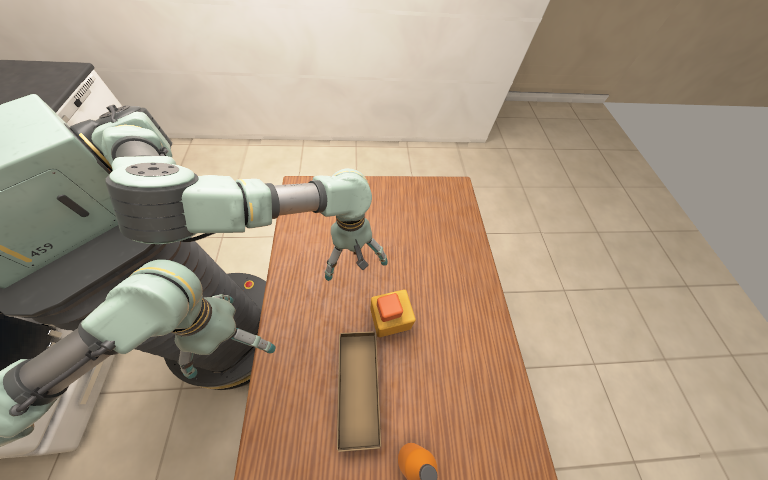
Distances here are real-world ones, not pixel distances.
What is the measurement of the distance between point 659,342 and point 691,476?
65.7cm

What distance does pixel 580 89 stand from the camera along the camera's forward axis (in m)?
2.935

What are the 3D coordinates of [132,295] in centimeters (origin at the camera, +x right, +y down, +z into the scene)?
(-28.6, 6.3, 32.5)

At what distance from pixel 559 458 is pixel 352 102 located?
2.514 meters

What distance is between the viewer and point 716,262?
6.823 ft

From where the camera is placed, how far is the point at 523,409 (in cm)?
79.3

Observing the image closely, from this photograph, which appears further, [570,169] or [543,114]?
[543,114]

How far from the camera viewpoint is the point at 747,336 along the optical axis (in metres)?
1.799

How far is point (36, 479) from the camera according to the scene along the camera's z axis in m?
1.236

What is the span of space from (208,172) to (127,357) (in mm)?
1332

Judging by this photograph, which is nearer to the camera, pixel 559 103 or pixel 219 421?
pixel 219 421

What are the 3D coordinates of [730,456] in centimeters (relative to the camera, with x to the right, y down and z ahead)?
(176.7, 110.4, 145.6)

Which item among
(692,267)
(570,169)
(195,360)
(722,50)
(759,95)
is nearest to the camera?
(195,360)

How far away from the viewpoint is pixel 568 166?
2.509 meters

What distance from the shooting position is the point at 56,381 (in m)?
0.312

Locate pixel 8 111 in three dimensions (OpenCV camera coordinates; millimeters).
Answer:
(-666, -228, 506)

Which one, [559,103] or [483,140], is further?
[559,103]

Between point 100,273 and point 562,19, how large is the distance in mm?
3342

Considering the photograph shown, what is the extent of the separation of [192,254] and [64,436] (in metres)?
1.272

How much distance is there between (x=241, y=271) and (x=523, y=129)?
8.962 feet

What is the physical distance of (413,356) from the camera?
2.773ft

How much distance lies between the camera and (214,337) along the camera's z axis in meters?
0.450

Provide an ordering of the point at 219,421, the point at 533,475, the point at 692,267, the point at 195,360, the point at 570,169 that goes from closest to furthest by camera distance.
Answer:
the point at 533,475 < the point at 195,360 < the point at 219,421 < the point at 692,267 < the point at 570,169
